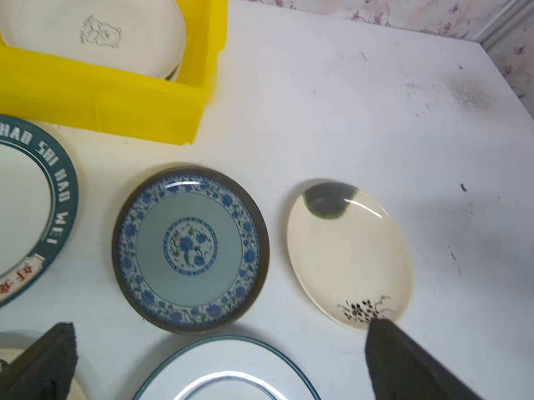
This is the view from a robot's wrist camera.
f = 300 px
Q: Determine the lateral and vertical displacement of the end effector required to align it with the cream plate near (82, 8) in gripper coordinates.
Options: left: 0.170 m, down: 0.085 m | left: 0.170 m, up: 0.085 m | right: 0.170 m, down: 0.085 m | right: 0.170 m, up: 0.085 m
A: left: 0.170 m, up: 0.085 m
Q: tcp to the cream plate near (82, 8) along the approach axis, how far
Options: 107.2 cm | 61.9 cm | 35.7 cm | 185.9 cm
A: 35.7 cm
